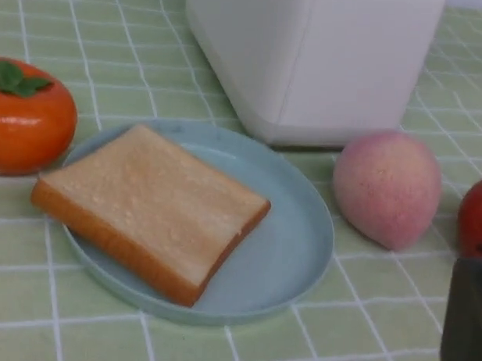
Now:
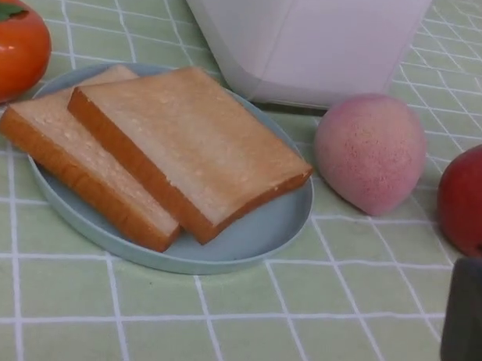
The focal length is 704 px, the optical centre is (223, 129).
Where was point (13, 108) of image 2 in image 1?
[43, 179]
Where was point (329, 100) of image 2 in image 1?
[345, 137]
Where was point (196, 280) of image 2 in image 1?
[227, 331]
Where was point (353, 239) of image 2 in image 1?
[377, 276]
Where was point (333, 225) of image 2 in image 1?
[357, 264]
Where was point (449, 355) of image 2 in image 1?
on the gripper
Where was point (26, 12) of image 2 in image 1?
[51, 84]
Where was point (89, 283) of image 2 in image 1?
[126, 342]
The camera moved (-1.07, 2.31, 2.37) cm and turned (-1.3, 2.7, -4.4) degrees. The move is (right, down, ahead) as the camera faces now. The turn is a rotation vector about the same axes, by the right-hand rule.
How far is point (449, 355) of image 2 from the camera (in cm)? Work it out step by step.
In image 1: it moves with the camera, so can't triangulate
Depth: about 11.3 cm
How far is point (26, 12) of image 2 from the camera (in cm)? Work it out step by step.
In image 1: (51, 84)
Lens distortion: small
With the camera's turn undone = (51, 84) rotated by (1.3, -2.7, 4.4) degrees = (20, 53)
Disparity in y = 53 - 12 = 41 px
Pixels from centre = 53 - 129 = -76 px
Depth = (focal length * move down - pixels from centre * move ahead) / disparity = (704 * 2.31 - (-76) * 2.37) / 41 = (1626.24 - (-180.12)) / 41 = 1806.36 / 41 = 44.1 cm
